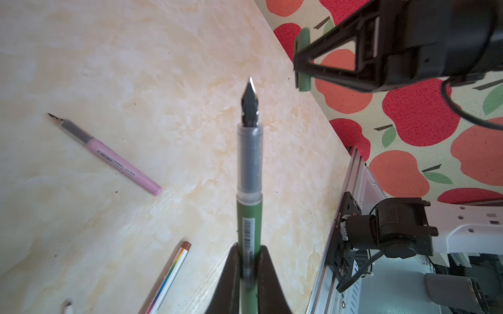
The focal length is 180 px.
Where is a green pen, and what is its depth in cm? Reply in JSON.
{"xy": [250, 110], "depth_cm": 6.0}
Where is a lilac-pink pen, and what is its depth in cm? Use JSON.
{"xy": [98, 148], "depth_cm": 17.9}
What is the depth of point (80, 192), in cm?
16.7
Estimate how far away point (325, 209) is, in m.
0.390
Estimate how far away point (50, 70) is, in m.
0.182
